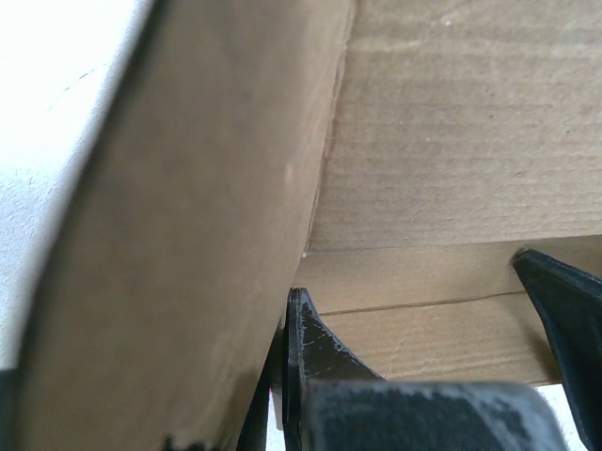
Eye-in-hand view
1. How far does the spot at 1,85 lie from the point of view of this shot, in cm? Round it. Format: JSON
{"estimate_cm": 15}
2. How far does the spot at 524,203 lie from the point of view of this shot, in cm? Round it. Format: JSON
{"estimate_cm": 10}
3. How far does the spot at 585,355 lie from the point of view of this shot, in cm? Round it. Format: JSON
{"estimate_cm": 15}
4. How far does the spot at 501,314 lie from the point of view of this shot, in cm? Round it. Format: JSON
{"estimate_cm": 19}
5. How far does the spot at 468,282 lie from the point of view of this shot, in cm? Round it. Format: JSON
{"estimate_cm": 19}
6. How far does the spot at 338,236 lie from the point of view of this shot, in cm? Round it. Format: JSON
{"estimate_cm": 10}
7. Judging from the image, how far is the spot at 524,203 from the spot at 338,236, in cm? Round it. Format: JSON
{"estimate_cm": 5}
